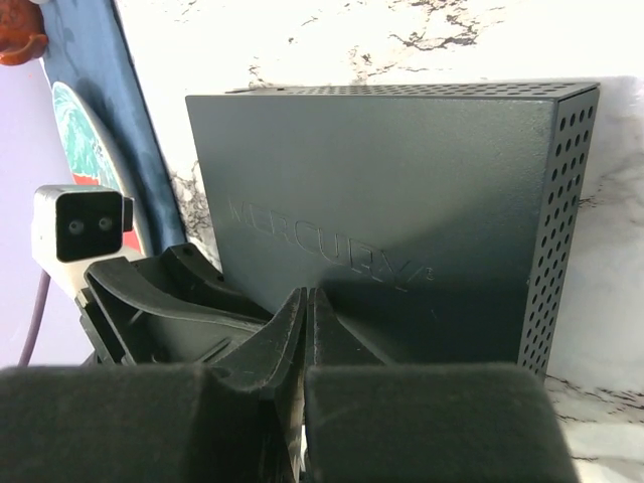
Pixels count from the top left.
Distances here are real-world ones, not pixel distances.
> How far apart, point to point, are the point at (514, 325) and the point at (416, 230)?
About 1.3in apart.
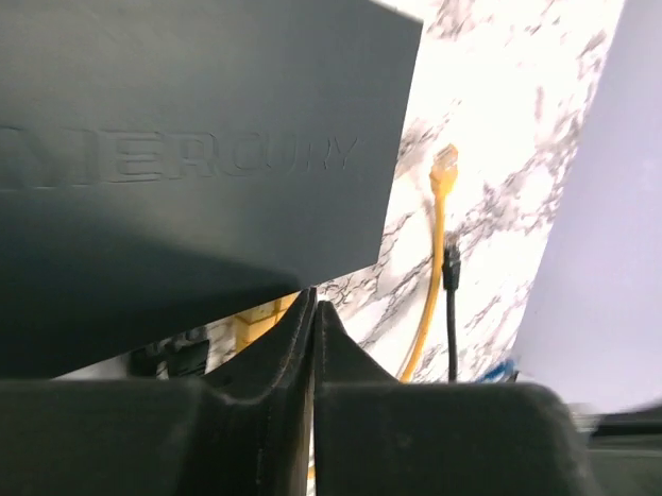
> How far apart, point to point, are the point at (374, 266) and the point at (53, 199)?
About 7.0in apart.
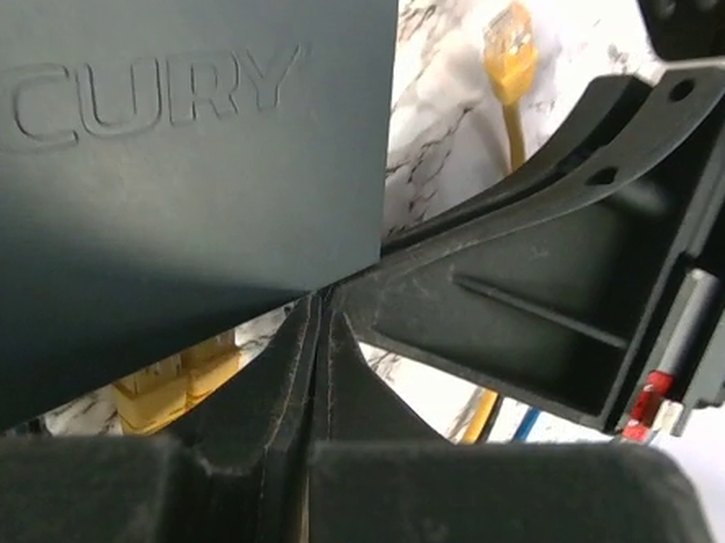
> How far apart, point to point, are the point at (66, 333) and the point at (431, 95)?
About 5.3in apart.
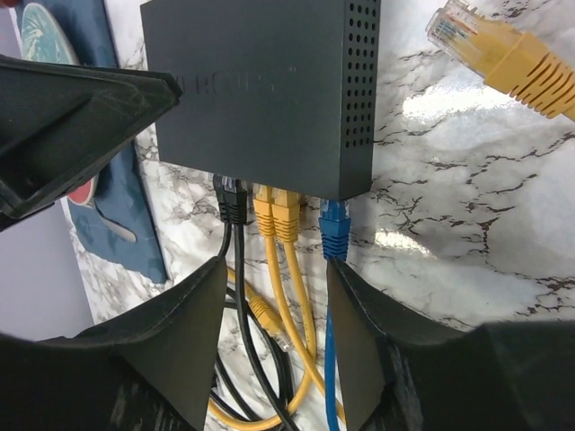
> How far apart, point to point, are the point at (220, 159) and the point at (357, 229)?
About 3.4in apart.
